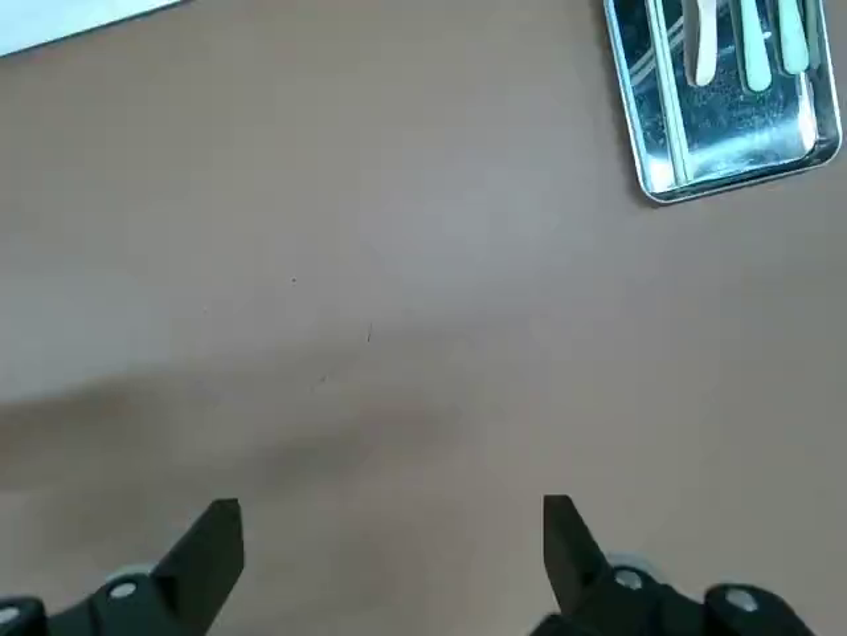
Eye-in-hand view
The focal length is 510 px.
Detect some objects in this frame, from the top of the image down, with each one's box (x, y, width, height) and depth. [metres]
1. white utensil handle: [778, 0, 32, 74]; 0.497 m
2. white utensil handle: [740, 0, 33, 93]; 0.500 m
3. white utensil handle: [695, 0, 22, 86]; 0.495 m

